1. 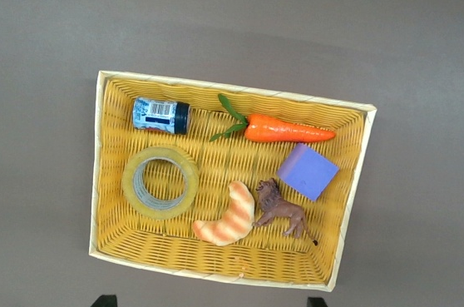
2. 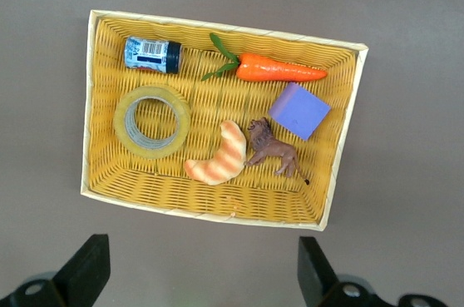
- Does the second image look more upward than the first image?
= no
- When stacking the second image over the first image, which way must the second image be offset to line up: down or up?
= down
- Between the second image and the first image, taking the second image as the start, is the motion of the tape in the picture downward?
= yes
